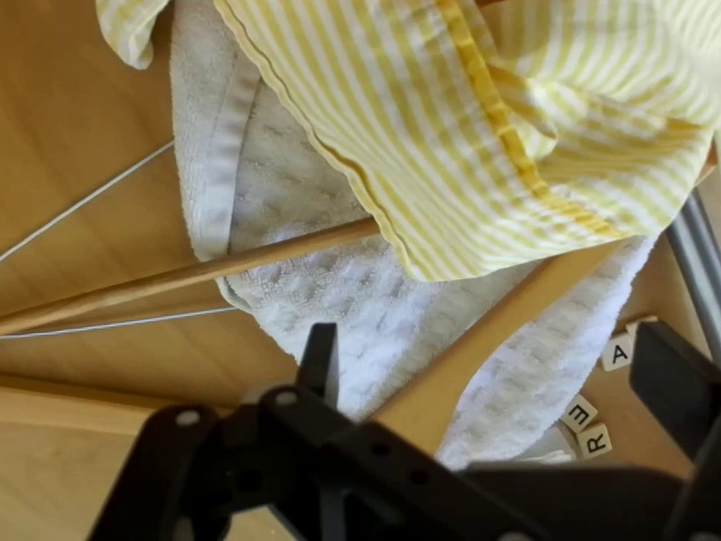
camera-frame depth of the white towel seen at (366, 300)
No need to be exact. The distance from the camera to the white towel seen at (366, 300) comes out to 28 centimetres.
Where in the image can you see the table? (28, 113)
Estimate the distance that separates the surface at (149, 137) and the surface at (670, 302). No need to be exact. In the real scene, the surface at (149, 137) and the surface at (670, 302) are separated by 30 centimetres, point to point.
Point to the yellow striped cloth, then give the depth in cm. (426, 149), 18 centimetres
